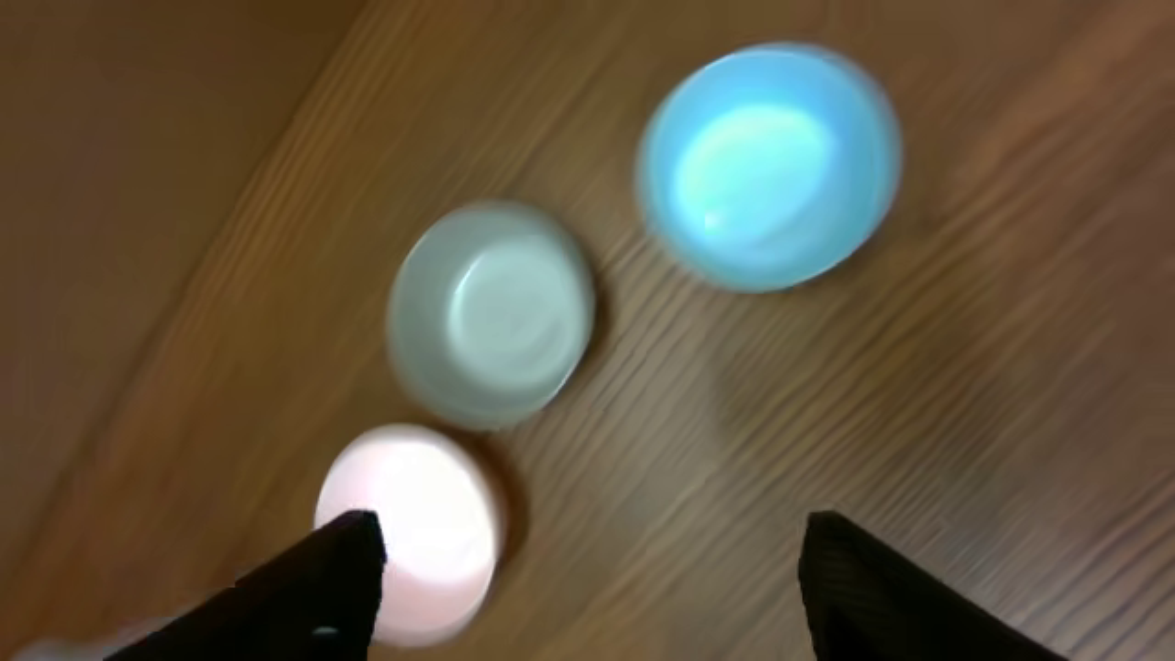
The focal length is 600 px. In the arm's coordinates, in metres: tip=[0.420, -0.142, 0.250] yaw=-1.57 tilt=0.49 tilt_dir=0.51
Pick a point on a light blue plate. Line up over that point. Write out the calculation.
Light blue plate: pixel (768, 168)
Where the gripper would land: (695, 386)
Error right in the image ≈ 0.039 m
Error up in the image ≈ 0.124 m
Image right, in the arm's axes = (cos(yaw), sin(yaw)) = (cos(-1.57), sin(-1.57)) = (0.001, -1.000)
Image up, in the arm's axes = (-sin(yaw), cos(yaw)) = (1.000, 0.001)
Move = error right * image right + error up * image up = 0.039 * (0.001, -1.000) + 0.124 * (1.000, 0.001) = (0.124, -0.039) m
Goal = tip + move = (0.420, -0.142) + (0.124, -0.039) = (0.544, -0.181) m
Distance to move = sqrt(0.124^2 + (-0.039)^2) = 0.130 m
Lined up before the move (within 0.02 m)? 0.130 >= 0.02, so no
